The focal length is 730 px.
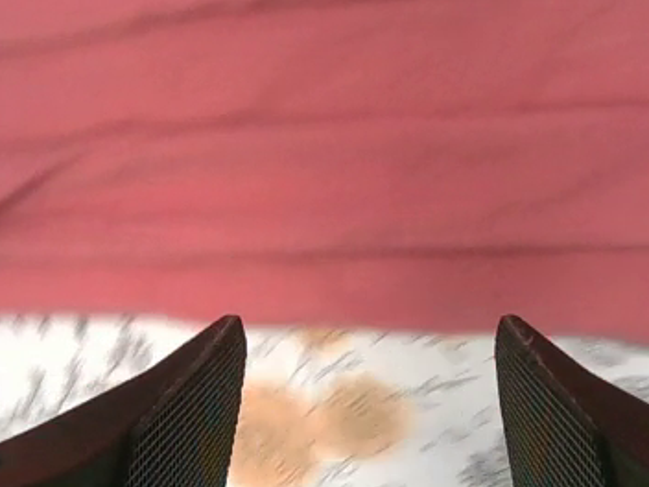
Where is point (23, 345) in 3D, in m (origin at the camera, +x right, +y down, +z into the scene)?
(-0.125, 0.042, 0.308)

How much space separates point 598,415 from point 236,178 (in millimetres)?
189

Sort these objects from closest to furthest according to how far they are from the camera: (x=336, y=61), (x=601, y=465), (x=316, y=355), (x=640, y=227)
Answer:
(x=601, y=465), (x=640, y=227), (x=336, y=61), (x=316, y=355)

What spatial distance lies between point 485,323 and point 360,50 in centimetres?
10.0

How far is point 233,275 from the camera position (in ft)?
0.884

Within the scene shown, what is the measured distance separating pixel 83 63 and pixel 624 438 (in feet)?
0.802

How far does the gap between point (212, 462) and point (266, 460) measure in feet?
0.533

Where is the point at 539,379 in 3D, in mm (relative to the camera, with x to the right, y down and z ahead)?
(33, 21, 108)

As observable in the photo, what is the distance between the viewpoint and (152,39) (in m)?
0.264

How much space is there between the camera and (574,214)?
0.225 meters

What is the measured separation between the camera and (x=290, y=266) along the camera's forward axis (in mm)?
261

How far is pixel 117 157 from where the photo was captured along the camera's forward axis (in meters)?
0.275

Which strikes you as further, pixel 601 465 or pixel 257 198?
pixel 257 198

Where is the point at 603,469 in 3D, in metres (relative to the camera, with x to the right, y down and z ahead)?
(0.031, 0.025, 0.078)

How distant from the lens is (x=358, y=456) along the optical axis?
0.867 feet

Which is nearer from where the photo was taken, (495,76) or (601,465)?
(601,465)

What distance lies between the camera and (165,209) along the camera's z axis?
274 mm

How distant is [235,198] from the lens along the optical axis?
0.264m

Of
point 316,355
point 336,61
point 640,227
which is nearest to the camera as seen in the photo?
point 640,227

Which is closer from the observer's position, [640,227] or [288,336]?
[640,227]

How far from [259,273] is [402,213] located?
0.192ft

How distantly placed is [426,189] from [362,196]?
0.023 m

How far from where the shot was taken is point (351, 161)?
0.247m
